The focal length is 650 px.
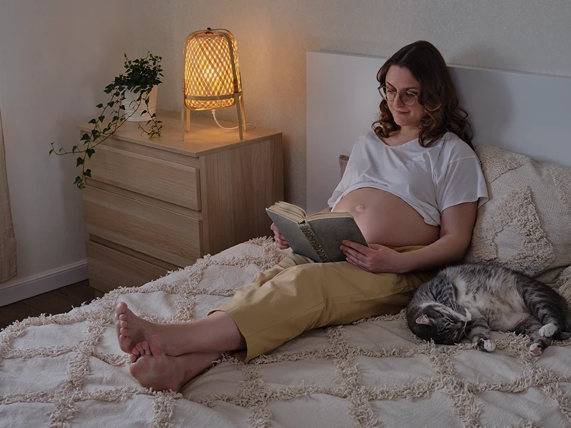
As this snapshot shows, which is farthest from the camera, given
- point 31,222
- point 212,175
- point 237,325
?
point 31,222

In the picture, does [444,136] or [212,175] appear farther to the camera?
[212,175]

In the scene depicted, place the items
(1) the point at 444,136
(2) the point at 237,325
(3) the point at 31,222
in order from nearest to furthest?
(2) the point at 237,325
(1) the point at 444,136
(3) the point at 31,222

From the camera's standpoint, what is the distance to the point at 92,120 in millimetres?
2621

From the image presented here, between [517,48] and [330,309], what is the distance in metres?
1.02

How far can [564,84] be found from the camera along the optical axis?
1.84 meters

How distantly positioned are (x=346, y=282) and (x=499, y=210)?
501 mm

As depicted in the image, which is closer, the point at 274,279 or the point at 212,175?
the point at 274,279

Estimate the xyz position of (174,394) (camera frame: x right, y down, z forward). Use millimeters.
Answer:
(-228, 371, 1334)

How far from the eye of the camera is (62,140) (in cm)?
294

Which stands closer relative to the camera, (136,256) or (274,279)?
(274,279)

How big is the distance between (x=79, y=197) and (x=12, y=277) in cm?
49

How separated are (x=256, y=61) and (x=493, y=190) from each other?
1242 mm

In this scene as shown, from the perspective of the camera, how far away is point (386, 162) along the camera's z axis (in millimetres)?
2053

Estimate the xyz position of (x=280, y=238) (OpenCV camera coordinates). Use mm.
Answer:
(-16, 79, 2052)

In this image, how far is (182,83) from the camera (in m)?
3.00

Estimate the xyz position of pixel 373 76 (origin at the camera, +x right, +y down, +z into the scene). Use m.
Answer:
(0.31, -0.48, 2.26)

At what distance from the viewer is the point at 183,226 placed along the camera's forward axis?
8.15ft

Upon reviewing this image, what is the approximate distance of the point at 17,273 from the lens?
285 centimetres

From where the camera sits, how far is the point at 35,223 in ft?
9.60

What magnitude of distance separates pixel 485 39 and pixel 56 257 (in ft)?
6.93

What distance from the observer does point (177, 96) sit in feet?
9.95

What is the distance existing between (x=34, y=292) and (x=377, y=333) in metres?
1.91
